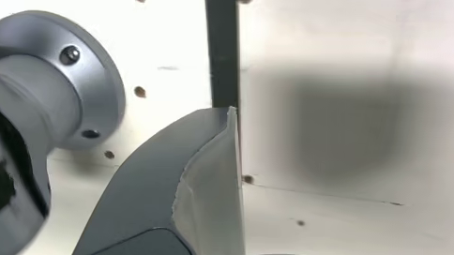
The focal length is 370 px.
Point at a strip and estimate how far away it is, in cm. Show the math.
Location: (221, 41)
Edges: (207, 43), (238, 43)
Apparent span = 238 - 207 = 31 px
Actual span: about 2.0 cm
Distance from the camera = focal length * actual span / apparent span = 370 * 2.0 / 31 = 23.9 cm
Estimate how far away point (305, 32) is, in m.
0.21
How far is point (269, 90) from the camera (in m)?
0.24
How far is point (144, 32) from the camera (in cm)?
23.4
